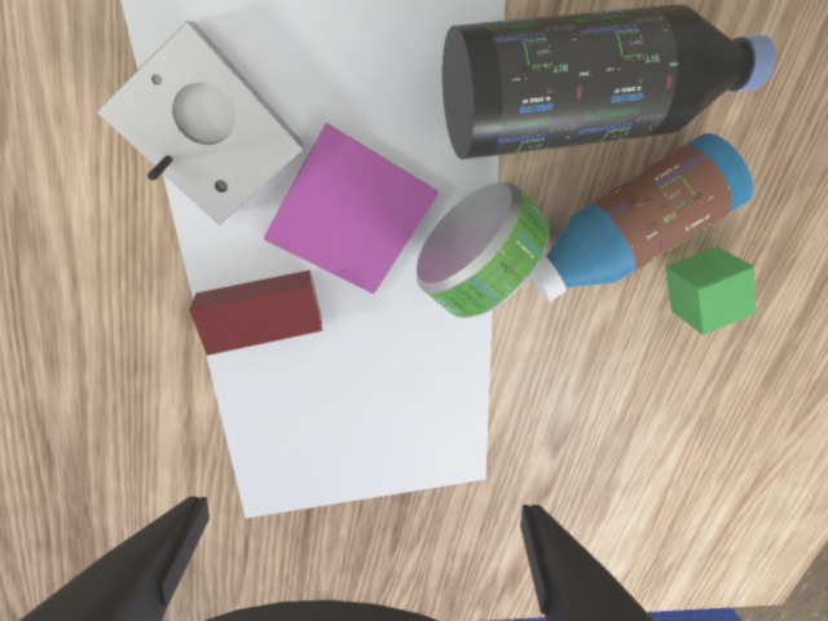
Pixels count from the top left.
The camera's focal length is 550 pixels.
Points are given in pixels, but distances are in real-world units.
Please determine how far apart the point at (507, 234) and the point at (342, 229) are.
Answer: 11 centimeters
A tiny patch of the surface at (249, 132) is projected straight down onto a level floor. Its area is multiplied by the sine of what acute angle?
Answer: 90 degrees
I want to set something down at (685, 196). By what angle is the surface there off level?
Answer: 29 degrees
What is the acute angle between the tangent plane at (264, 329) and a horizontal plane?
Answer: 0 degrees
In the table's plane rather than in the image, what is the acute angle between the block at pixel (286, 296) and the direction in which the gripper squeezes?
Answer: 10 degrees
